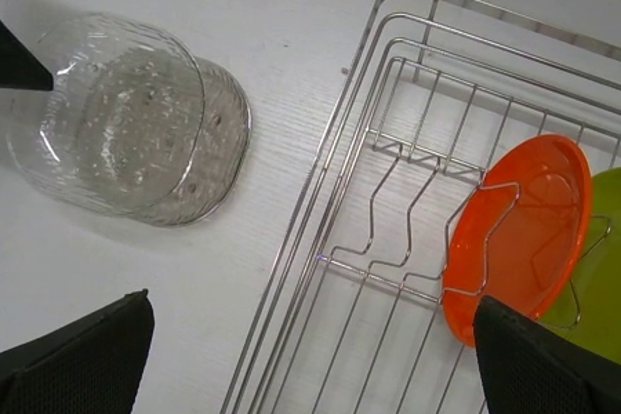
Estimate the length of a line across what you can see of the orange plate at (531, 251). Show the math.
Actual size ≈ 14.7 cm
Opposite edges: (468, 345), (566, 138)
Apparent size = √((566 − 468)² + (345 − 138)²) = 229 px
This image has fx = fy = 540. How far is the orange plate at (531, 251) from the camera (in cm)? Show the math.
Depth = focal length × actual size / apparent size = 540 × 14.7 / 229 = 34.7 cm
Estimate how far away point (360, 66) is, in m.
0.457
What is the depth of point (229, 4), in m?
0.466
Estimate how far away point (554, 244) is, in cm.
31.5
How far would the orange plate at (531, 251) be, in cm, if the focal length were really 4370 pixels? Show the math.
Depth = focal length × actual size / apparent size = 4370 × 14.7 / 229 = 280.5 cm
